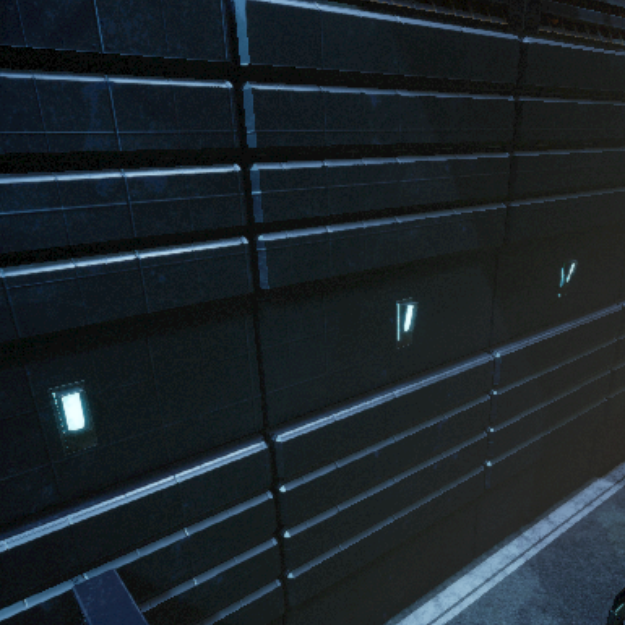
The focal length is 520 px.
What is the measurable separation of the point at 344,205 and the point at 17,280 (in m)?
4.73

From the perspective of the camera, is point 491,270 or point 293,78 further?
point 491,270

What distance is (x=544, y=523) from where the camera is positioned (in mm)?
14688

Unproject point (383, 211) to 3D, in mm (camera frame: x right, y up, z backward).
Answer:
(1162, 1585, -8937)

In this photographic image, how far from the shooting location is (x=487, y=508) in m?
13.1

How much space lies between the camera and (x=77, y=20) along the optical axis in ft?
19.0

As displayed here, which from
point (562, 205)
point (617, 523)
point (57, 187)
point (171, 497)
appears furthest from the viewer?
point (617, 523)

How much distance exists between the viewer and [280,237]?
7.70 metres

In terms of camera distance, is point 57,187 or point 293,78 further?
point 293,78

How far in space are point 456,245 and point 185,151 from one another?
5533 mm

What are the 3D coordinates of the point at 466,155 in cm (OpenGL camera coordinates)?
(276, 274, -999)

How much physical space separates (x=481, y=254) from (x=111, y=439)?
26.3ft

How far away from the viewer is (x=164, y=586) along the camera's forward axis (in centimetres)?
750

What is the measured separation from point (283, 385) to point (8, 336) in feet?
13.3

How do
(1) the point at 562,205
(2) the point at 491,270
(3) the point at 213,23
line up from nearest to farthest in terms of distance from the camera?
(3) the point at 213,23, (2) the point at 491,270, (1) the point at 562,205

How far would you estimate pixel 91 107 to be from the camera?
597 cm

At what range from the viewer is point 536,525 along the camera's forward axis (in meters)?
14.6

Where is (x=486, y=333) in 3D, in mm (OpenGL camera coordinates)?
(3820, -530, -11632)

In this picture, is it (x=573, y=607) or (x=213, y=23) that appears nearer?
(x=213, y=23)

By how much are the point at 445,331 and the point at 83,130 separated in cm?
746

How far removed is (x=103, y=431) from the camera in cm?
665

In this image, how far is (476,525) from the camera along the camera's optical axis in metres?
13.0

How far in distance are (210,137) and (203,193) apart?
0.67 metres
